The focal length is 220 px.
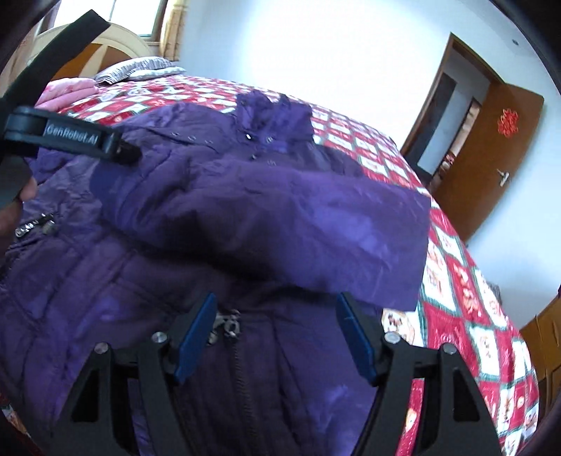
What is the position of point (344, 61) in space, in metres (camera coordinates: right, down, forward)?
(0.655, -1.659, 1.410)

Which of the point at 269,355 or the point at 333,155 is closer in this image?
the point at 269,355

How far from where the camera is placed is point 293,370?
10.9 cm

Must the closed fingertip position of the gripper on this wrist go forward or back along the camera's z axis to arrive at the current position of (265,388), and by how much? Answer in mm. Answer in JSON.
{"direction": "back", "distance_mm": 31}

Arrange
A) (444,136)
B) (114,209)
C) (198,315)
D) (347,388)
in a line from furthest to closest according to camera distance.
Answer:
(444,136) > (114,209) > (347,388) > (198,315)

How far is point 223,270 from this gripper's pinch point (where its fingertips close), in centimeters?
4.1

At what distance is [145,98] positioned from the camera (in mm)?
505

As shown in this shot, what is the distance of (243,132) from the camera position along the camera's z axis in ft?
1.04

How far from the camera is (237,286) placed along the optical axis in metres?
0.14

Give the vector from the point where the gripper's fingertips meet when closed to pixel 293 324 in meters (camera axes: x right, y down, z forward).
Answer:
(0.011, 0.018, 0.002)

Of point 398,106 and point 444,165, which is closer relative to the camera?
point 398,106

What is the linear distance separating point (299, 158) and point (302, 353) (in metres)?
0.27

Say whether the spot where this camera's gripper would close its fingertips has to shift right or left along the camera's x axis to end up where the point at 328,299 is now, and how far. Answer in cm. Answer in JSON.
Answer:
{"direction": "right", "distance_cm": 3.9}

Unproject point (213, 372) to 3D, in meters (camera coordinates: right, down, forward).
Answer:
(-0.033, 0.073, 0.098)

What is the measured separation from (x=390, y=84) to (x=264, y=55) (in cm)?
124.3

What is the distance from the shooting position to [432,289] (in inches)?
8.83

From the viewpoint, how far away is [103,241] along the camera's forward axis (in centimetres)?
12.8

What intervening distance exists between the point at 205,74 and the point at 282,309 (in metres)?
2.50

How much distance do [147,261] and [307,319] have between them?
0.383ft

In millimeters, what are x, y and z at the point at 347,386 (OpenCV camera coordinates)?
(47, 93, 106)

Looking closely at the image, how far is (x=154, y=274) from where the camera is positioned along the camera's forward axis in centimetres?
12.6

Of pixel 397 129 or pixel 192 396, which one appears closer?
pixel 192 396

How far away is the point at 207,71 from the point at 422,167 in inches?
150.70

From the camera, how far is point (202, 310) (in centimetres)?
8.3

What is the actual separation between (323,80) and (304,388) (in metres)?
2.23

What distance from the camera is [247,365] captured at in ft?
0.35

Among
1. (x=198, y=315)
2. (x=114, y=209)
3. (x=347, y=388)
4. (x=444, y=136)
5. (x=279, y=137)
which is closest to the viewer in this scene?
(x=198, y=315)
